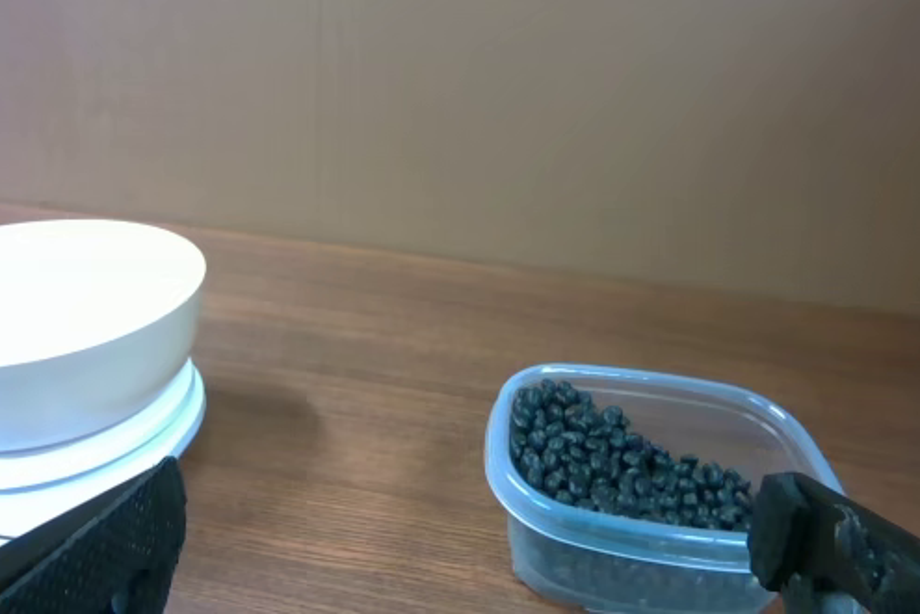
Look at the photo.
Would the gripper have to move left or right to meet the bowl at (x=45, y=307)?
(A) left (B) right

A

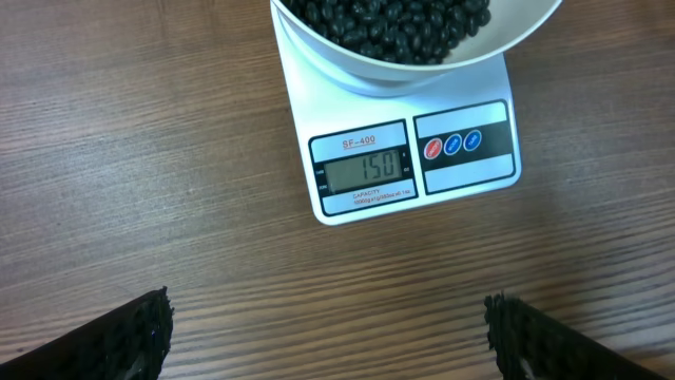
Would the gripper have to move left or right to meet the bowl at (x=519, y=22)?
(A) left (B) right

B

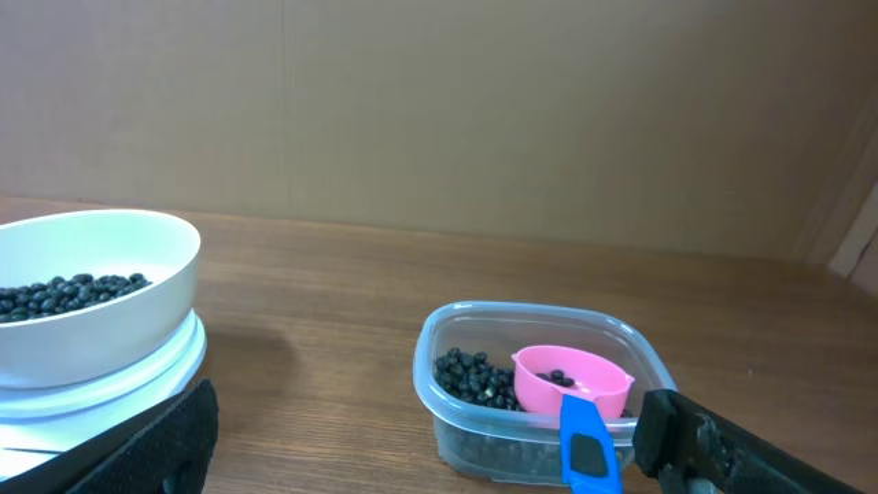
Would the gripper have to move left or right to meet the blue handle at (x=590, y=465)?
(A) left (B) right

B

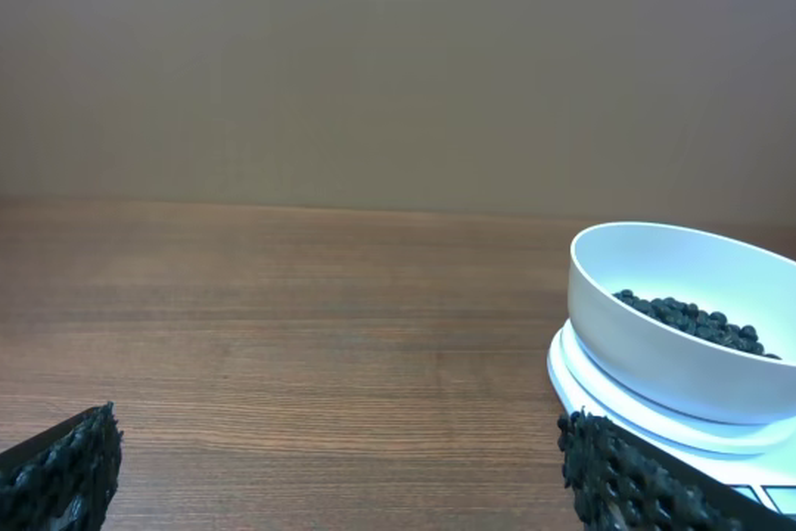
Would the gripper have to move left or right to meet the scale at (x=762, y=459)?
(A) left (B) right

B

